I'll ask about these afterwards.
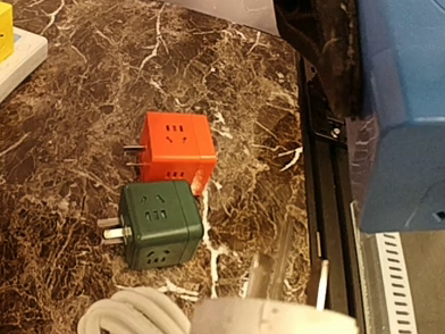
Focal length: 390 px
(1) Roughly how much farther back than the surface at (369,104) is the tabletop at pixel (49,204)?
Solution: about 27 cm
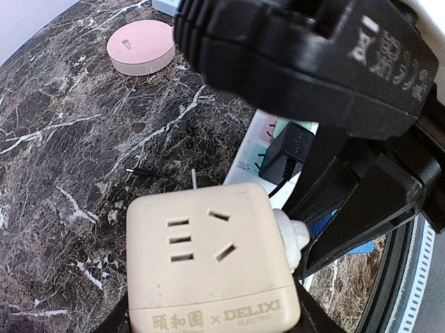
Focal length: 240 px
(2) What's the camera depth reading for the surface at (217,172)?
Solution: about 27 cm
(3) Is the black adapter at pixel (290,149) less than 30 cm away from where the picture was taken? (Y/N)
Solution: Y
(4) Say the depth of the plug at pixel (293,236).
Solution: about 9 cm
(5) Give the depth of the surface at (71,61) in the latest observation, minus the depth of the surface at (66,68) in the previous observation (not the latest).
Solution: -14 cm
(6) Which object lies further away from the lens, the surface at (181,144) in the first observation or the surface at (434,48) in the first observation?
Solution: the surface at (181,144) in the first observation
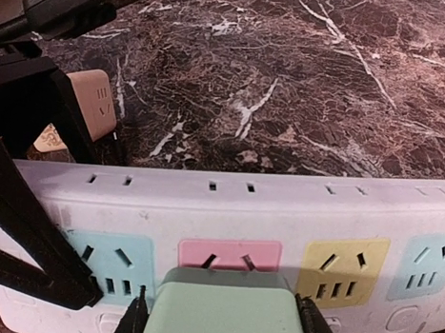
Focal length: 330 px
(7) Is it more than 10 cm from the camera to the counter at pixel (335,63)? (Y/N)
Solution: Y
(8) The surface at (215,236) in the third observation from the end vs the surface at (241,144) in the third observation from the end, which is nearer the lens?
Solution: the surface at (215,236) in the third observation from the end
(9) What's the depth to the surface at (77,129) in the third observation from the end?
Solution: about 39 cm
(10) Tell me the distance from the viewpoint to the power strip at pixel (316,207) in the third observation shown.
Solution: about 10 cm
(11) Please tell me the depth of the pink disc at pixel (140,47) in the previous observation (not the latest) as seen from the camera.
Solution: about 29 cm
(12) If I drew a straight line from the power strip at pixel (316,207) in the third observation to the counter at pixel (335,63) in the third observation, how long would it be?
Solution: about 22 cm
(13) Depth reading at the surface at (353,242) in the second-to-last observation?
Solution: about 9 cm
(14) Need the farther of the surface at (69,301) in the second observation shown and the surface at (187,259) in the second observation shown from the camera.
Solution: the surface at (69,301) in the second observation shown
